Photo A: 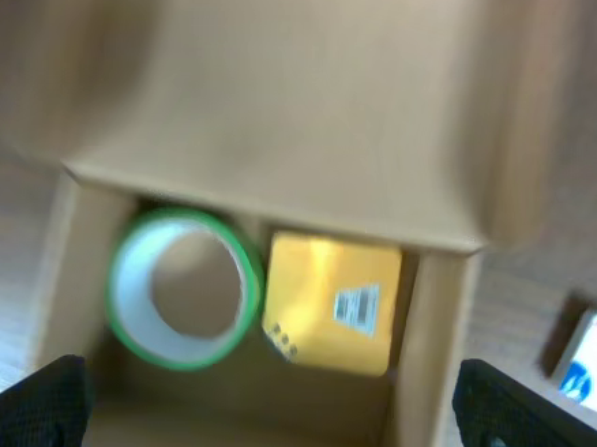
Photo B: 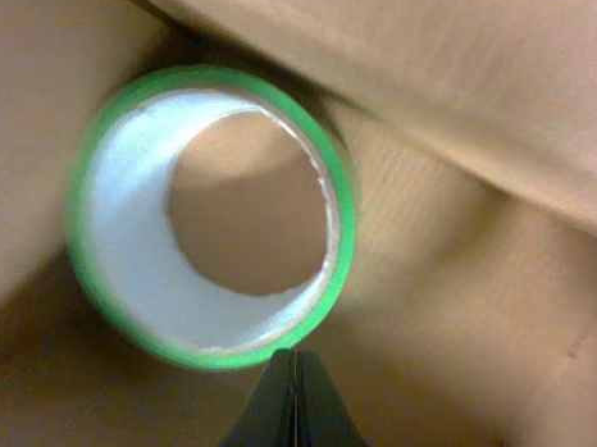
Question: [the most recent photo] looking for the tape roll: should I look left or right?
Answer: left

